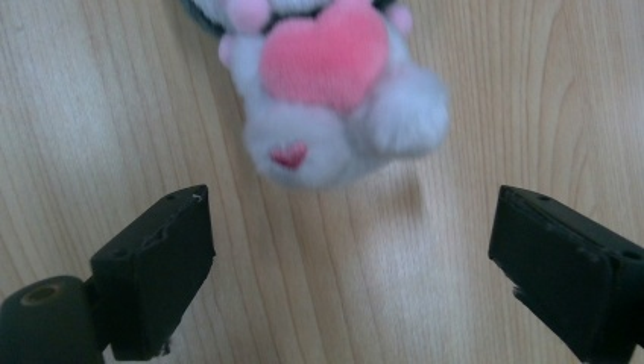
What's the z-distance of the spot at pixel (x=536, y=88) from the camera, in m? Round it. 0.13 m
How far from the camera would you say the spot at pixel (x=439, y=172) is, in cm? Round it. 13 cm
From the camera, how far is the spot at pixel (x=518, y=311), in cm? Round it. 14 cm
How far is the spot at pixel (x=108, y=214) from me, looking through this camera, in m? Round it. 0.12 m
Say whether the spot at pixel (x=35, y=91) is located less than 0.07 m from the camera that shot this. no
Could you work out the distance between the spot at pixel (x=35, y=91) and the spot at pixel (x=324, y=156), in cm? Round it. 11 cm
